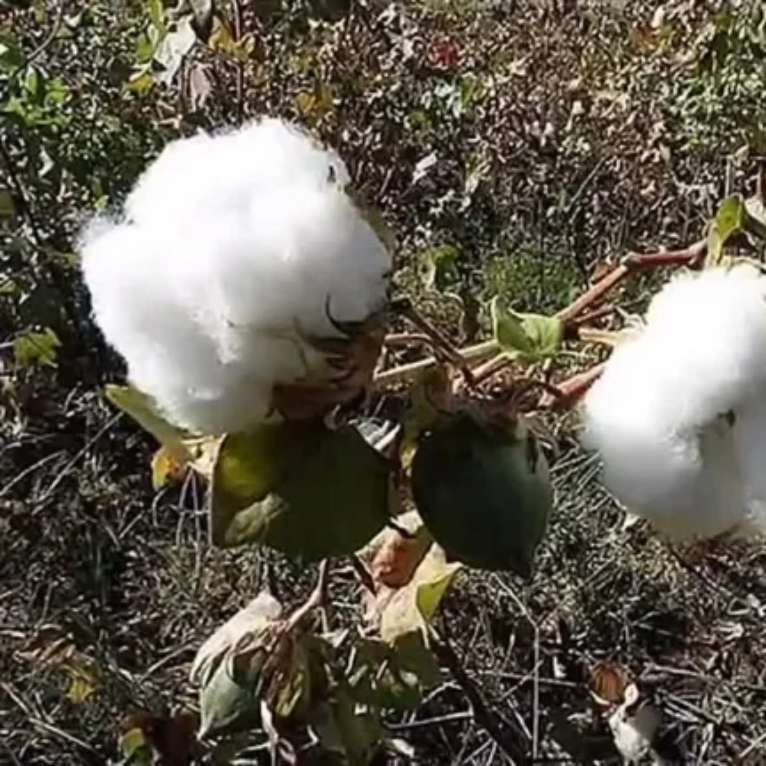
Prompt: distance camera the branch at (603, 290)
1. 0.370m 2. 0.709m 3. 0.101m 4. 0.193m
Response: 2.

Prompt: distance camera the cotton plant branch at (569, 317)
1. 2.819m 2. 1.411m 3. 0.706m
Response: 3.

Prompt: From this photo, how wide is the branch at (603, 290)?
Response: 0.004m

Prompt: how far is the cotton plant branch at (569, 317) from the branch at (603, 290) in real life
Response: 0.011m

